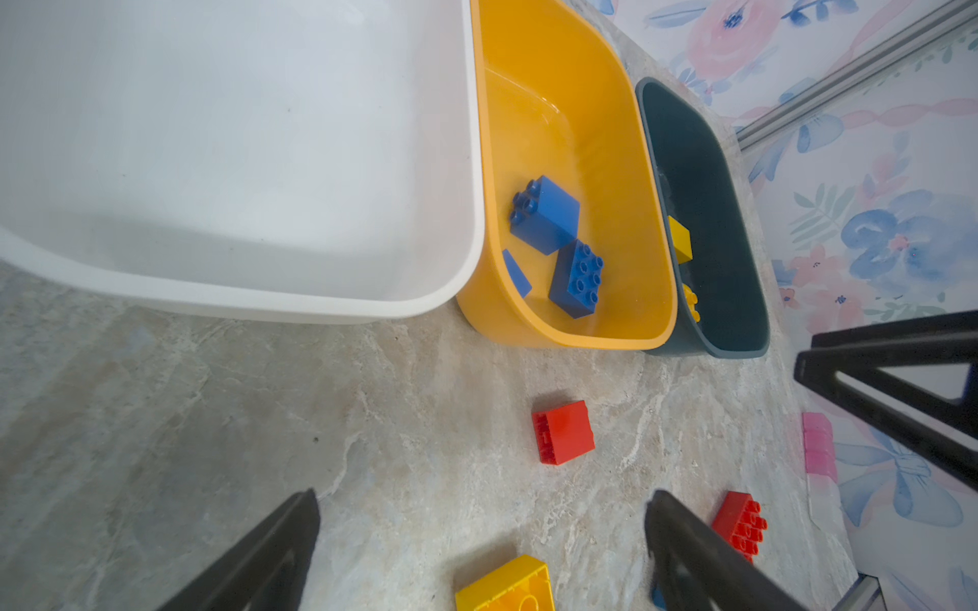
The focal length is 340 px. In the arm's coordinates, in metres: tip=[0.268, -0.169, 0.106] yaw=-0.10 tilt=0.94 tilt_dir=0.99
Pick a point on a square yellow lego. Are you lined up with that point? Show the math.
Square yellow lego: pixel (514, 588)
Going straight down, the gripper lands at: (376, 479)
Offset right in the image ≈ 0.069 m
Offset up in the image ≈ -0.051 m
Image right, in the arm's axes = (cos(yaw), sin(yaw)) = (cos(-0.10), sin(-0.10)) = (0.995, -0.100)
Image up, in the arm's axes = (-sin(yaw), cos(yaw)) = (0.100, 0.995)
Move = offset right × image right + offset up × image up = 0.069 × (0.995, -0.100) + (-0.051) × (0.100, 0.995) = (0.064, -0.058) m
Target = tip + move = (0.268, -0.169) + (0.064, -0.058) = (0.332, -0.227) m
Length of the move = √(0.064² + (-0.058)²) = 0.086 m
Lined up (within 0.02 m)? 0.086 ≥ 0.02, so no
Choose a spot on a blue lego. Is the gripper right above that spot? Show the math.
Blue lego: pixel (545, 215)
Going straight down, the gripper lands at: (376, 479)
Offset right in the image ≈ 0.092 m
Offset up in the image ≈ 0.153 m
Image right, in the arm's axes = (cos(yaw), sin(yaw)) = (cos(-0.10), sin(-0.10)) = (0.995, -0.100)
Image up, in the arm's axes = (-sin(yaw), cos(yaw)) = (0.100, 0.995)
Move = offset right × image right + offset up × image up = 0.092 × (0.995, -0.100) + 0.153 × (0.100, 0.995) = (0.107, 0.143) m
Target = tip + move = (0.268, -0.169) + (0.107, 0.143) = (0.375, -0.026) m
Length of the move = √(0.107² + 0.143²) = 0.179 m
Lined up (within 0.02 m)? 0.179 ≥ 0.02, so no
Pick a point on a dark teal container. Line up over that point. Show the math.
Dark teal container: pixel (698, 196)
Going straight down, the gripper lands at: (376, 479)
Offset right in the image ≈ 0.332 m
Offset up in the image ≈ 0.259 m
Image right, in the arm's axes = (cos(yaw), sin(yaw)) = (cos(-0.10), sin(-0.10)) = (0.995, -0.100)
Image up, in the arm's axes = (-sin(yaw), cos(yaw)) = (0.100, 0.995)
Move = offset right × image right + offset up × image up = 0.332 × (0.995, -0.100) + 0.259 × (0.100, 0.995) = (0.356, 0.225) m
Target = tip + move = (0.268, -0.169) + (0.356, 0.225) = (0.624, 0.056) m
Length of the move = √(0.356² + 0.225²) = 0.421 m
Lined up before moving (within 0.02 m)? 0.421 ≥ 0.02, so no
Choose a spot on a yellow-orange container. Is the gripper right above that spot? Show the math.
Yellow-orange container: pixel (558, 109)
Going straight down, the gripper lands at: (376, 479)
Offset right in the image ≈ 0.140 m
Offset up in the image ≈ 0.290 m
Image right, in the arm's axes = (cos(yaw), sin(yaw)) = (cos(-0.10), sin(-0.10)) = (0.995, -0.100)
Image up, in the arm's axes = (-sin(yaw), cos(yaw)) = (0.100, 0.995)
Move = offset right × image right + offset up × image up = 0.140 × (0.995, -0.100) + 0.290 × (0.100, 0.995) = (0.168, 0.275) m
Target = tip + move = (0.268, -0.169) + (0.168, 0.275) = (0.436, 0.106) m
Length of the move = √(0.168² + 0.275²) = 0.322 m
Lined up (within 0.02 m)? 0.322 ≥ 0.02, so no
